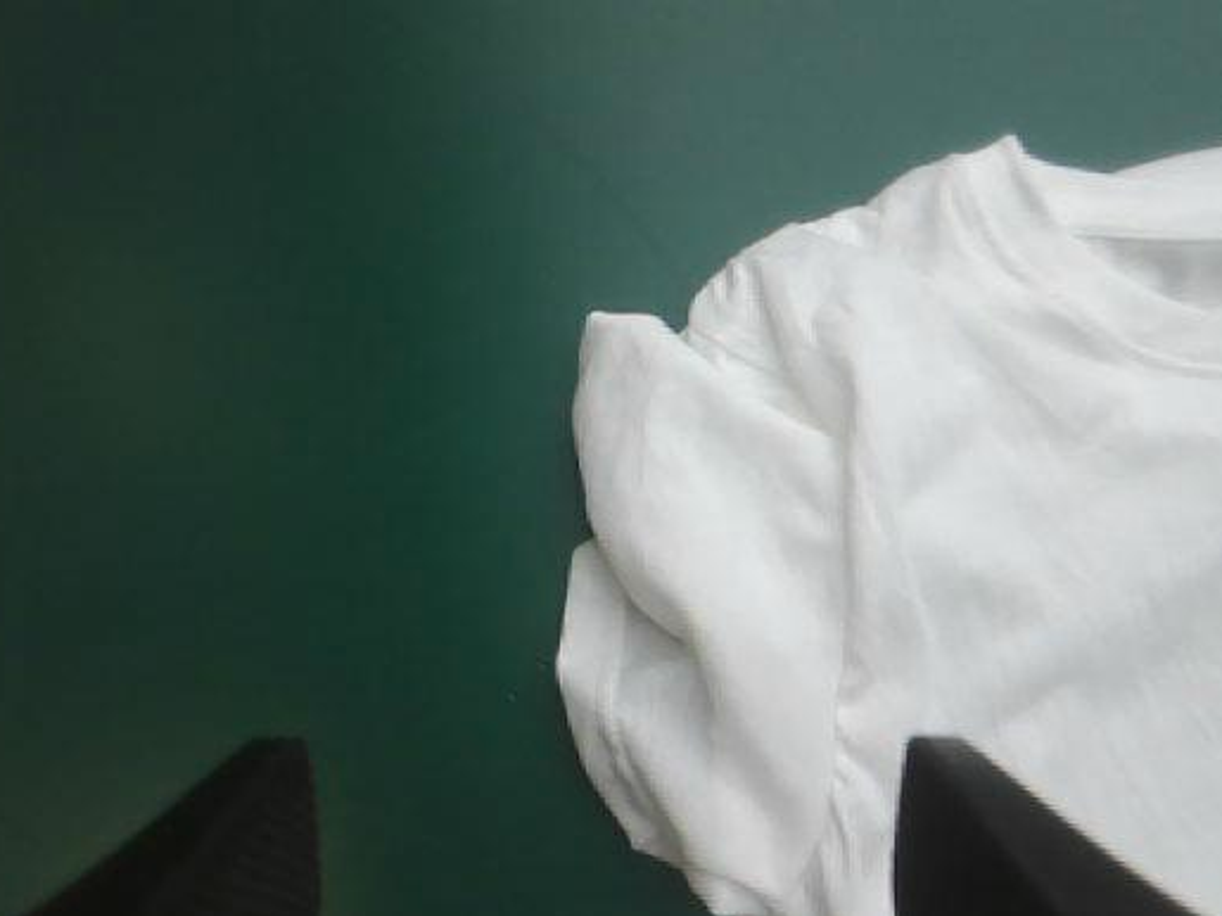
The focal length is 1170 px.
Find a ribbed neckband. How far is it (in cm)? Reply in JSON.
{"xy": [1030, 207], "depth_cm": 38.1}
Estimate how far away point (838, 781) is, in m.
0.326
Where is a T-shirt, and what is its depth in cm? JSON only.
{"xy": [995, 456], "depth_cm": 37.1}
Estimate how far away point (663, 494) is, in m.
0.344
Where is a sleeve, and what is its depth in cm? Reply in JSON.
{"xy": [703, 599], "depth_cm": 33.2}
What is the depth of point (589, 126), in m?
0.406
